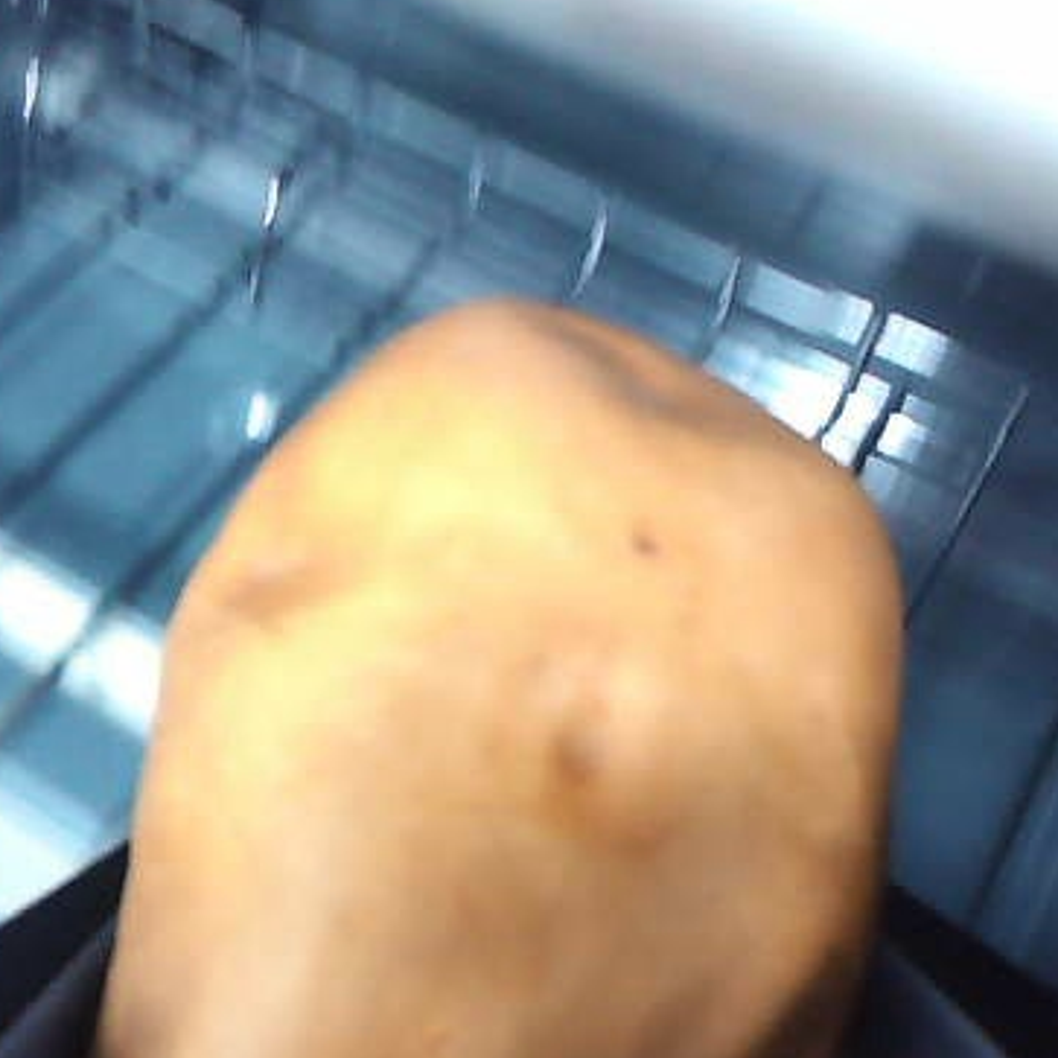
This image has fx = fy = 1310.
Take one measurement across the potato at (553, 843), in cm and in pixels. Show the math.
Actual size ≈ 5.1 cm
Endpoints: (146, 768), (874, 902)
Apparent size = √((874 - 146)² + (902 - 768)²) = 740 px
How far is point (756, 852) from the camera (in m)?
0.084
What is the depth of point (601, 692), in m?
0.082
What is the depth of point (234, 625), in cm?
8.5
